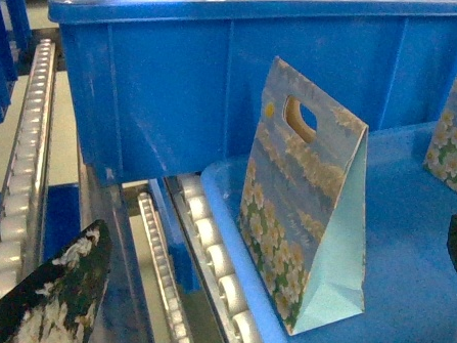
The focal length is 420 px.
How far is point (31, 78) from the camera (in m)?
0.718
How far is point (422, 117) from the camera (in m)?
0.515
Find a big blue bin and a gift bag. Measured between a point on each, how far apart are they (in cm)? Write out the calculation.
Big blue bin: pixel (172, 42), depth: about 34.2 cm
Gift bag: pixel (302, 216), depth: about 25.8 cm
Difference in the image plane: about 16.0 cm
Depth difference = 34.2 - 25.8 = 8.4 cm
Distance = sqrt(difference in the image plane^2 + depth difference^2) = sqrt(16.0^2 + 8.4^2) = 18.1 cm
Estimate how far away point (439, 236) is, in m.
0.367
